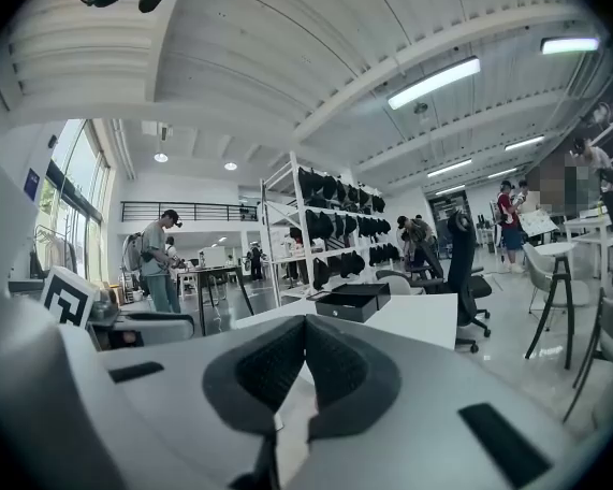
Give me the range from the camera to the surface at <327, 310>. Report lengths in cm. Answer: 63.0 cm
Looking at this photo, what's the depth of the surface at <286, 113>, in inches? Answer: 69.6 in
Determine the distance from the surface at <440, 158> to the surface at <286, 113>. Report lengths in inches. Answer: 152.0 in
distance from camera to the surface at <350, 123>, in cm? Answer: 201.8 cm
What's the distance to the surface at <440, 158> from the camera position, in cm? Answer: 302.9 cm
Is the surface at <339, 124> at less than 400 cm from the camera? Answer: yes
